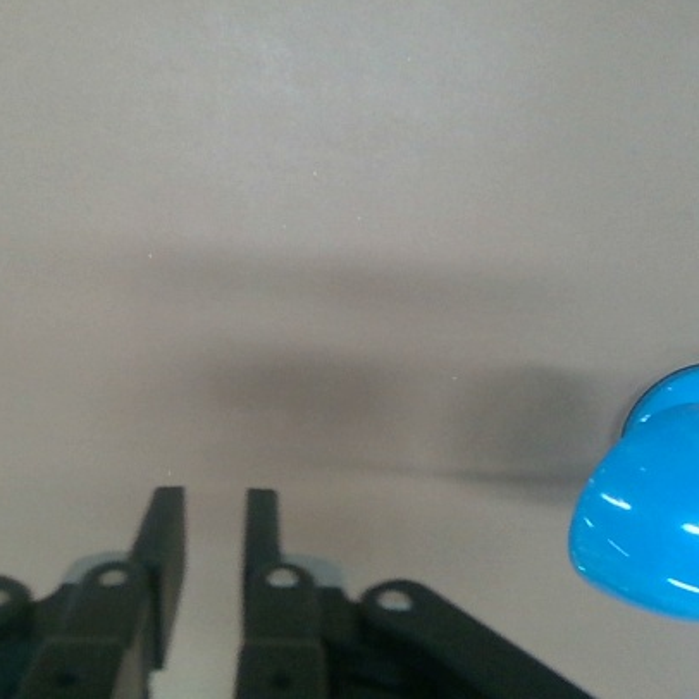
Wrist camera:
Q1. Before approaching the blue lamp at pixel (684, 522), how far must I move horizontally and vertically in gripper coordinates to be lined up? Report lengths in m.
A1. The in-plane displacement from the gripper axis to the blue lamp at pixel (684, 522) amounts to 0.207 meters to the right and 0.064 meters down.

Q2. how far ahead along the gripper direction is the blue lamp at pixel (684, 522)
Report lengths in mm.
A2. 132 millimeters ahead.

